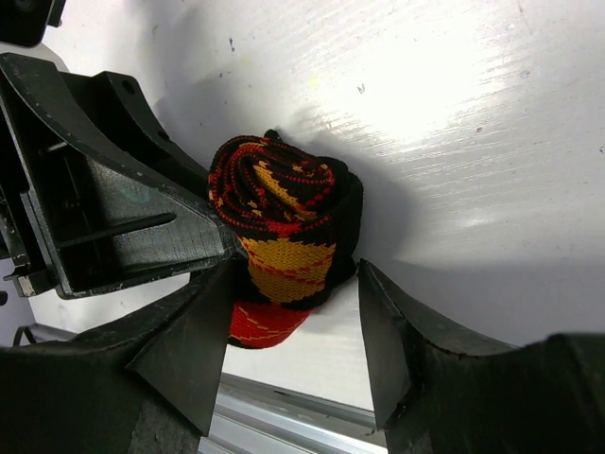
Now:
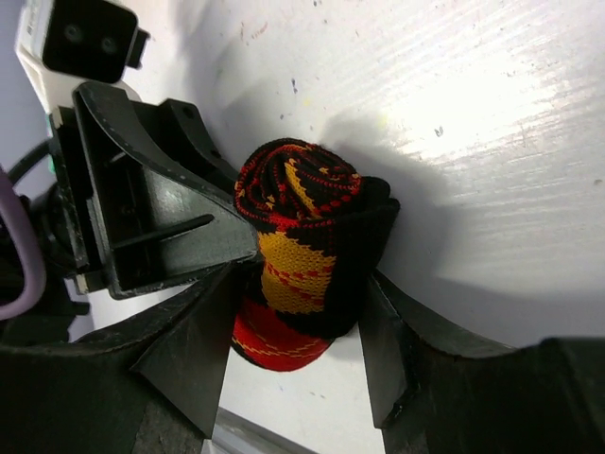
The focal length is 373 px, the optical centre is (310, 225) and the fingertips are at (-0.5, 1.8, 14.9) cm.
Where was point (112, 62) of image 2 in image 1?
[28, 20]
